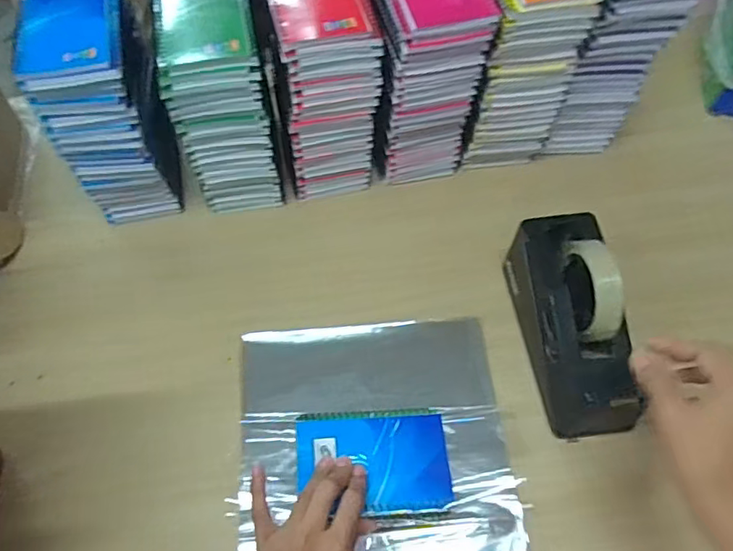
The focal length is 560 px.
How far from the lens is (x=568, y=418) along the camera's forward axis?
1.748 feet

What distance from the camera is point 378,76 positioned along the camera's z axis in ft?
1.84

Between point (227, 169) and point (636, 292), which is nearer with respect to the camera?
point (227, 169)

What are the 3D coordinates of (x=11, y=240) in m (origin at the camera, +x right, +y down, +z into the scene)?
(-0.440, -0.043, 0.663)

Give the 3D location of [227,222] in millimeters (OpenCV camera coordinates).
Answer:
(-196, -74, 775)

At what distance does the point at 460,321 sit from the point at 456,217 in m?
0.33

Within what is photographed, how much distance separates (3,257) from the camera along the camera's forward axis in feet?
2.12

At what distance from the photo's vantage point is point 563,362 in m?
0.54

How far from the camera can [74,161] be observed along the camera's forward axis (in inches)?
22.89

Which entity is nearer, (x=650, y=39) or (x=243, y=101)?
(x=243, y=101)

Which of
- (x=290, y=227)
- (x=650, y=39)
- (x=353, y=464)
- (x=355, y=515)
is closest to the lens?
(x=355, y=515)

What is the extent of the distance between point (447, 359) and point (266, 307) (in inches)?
13.05

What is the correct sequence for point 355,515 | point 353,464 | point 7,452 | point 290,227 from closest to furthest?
1. point 355,515
2. point 353,464
3. point 7,452
4. point 290,227

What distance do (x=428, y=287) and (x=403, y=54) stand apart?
44.6 centimetres

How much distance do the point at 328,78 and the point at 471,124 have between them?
7.74 inches

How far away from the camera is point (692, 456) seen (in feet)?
1.26

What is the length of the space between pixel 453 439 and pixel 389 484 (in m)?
0.11

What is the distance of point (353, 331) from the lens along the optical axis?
62.4 centimetres

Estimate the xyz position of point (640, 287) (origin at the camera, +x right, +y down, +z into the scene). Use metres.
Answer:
(0.342, 0.015, 0.723)

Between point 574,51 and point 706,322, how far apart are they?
1.158 ft

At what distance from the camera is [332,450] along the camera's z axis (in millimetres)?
494

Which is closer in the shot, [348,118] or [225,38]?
[225,38]

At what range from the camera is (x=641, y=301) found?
72.3 cm
